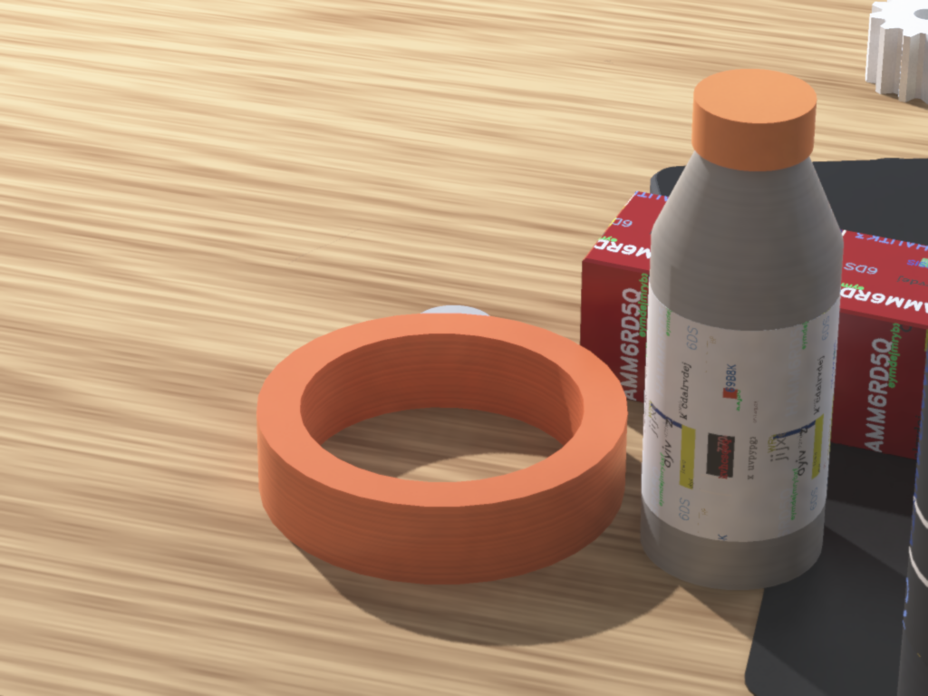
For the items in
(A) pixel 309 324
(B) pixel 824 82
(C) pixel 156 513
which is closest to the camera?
(C) pixel 156 513

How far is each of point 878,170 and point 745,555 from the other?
22.5cm

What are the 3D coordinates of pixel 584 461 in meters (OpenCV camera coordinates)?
(0.031, 0.030, 0.875)

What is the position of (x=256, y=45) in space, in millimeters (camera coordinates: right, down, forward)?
(-70, -103, 1146)

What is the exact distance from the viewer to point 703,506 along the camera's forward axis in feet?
2.804

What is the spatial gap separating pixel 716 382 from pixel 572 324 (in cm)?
15.2

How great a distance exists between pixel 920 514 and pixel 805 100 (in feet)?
0.379

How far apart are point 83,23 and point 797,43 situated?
0.245m

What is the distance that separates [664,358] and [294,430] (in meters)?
0.106

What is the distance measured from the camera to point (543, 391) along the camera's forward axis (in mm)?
927

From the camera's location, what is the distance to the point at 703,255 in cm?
82.2

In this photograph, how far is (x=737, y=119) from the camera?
809mm

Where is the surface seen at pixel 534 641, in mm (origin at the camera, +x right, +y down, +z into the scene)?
(18, 74, 847)

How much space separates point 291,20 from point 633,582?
35.6 cm

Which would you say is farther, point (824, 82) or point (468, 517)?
point (824, 82)

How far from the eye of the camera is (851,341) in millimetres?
908

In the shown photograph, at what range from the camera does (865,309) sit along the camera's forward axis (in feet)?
2.969

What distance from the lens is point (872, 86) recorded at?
3.677 feet

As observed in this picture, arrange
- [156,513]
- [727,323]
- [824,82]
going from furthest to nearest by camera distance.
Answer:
[824,82] → [156,513] → [727,323]

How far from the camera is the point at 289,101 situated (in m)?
1.109

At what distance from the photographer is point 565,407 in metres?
0.919

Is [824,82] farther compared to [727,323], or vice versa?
[824,82]
